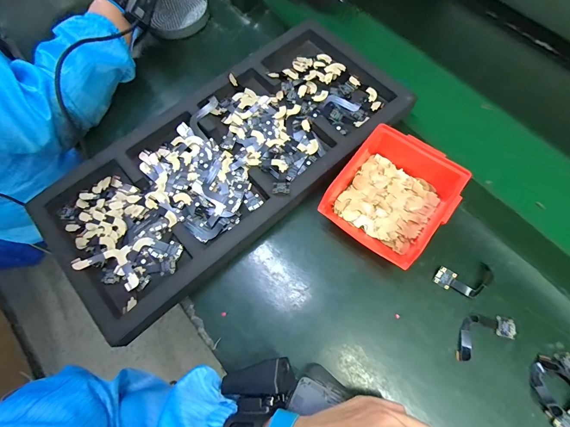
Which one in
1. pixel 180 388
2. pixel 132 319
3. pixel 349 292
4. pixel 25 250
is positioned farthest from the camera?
pixel 25 250

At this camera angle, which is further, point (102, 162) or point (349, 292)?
point (102, 162)

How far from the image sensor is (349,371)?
34.4cm

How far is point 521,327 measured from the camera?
1.179 ft

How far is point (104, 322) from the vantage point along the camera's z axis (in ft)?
1.11

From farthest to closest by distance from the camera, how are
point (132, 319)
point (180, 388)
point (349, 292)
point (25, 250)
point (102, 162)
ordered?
point (25, 250), point (102, 162), point (349, 292), point (132, 319), point (180, 388)

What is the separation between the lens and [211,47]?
542mm

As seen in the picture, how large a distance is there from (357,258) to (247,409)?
20.2 cm

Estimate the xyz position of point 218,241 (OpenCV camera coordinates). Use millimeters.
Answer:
(-78, 33, 373)

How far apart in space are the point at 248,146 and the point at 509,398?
41.4cm

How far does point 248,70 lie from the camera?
0.48 metres

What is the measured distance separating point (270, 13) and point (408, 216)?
0.42m

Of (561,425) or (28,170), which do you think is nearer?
(561,425)

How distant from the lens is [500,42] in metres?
0.76

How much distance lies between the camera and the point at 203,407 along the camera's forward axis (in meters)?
0.29

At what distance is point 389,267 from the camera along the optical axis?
39.0 cm

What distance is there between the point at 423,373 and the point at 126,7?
599 millimetres

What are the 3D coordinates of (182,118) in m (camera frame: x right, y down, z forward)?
(-0.145, -0.134, 0.453)

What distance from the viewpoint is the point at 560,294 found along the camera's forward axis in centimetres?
37.6

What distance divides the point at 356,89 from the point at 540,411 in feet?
1.45

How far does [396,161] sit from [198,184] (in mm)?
264

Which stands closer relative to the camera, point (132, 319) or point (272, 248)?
point (132, 319)

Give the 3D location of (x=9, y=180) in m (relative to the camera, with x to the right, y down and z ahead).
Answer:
(-0.486, -0.059, 0.564)
